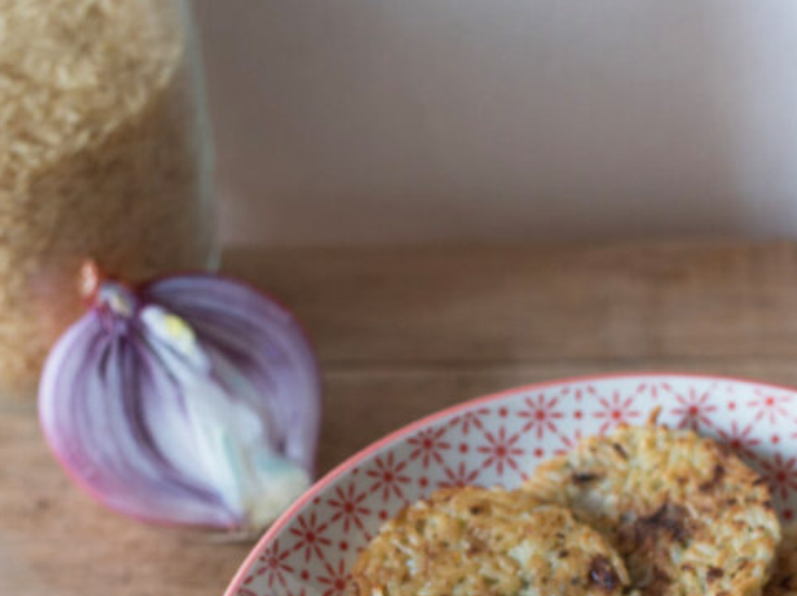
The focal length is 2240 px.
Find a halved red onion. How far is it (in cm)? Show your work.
Location: (184, 403)
Edge pixels: (45, 361), (317, 439)
Apparent size = √((317 − 45)² + (439 − 361)²) = 283 px
Real size ≈ 7.2 cm
Depth = focal length × real size / apparent size = 2240 × 7.2 / 283 = 57.0 cm
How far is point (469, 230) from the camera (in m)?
0.685
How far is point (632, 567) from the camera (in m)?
0.528
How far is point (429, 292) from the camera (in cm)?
64.7
